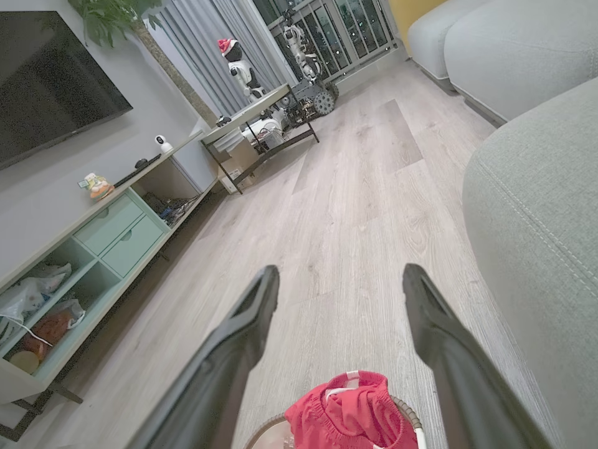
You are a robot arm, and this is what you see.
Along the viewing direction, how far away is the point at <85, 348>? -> 6 feet.
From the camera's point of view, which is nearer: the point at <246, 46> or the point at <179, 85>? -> The point at <179, 85>.
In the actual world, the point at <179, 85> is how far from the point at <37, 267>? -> 7 feet.
